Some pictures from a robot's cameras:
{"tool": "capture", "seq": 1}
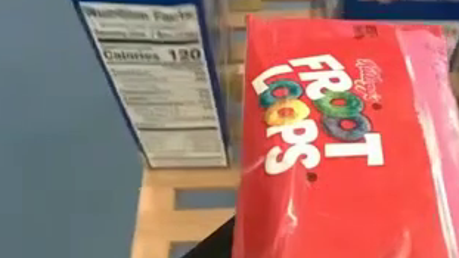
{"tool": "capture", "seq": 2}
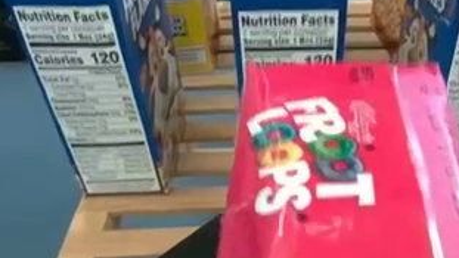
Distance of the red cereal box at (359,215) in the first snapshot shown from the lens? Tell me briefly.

2.6 inches, roughly.

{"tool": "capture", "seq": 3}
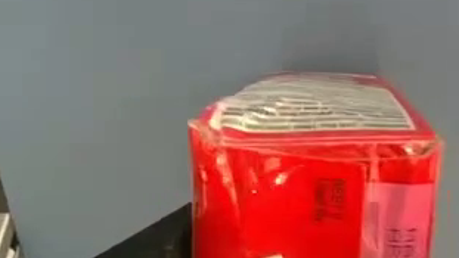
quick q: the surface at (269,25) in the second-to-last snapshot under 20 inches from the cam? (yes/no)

Yes

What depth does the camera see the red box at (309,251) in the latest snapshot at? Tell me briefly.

Estimated at 3.1 inches.

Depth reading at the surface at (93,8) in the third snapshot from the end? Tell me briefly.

It's roughly 6.2 inches from the lens.

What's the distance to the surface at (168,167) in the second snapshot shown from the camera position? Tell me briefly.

Around 9.8 inches.

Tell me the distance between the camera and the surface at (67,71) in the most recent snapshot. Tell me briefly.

It's roughly 9.0 inches from the lens.

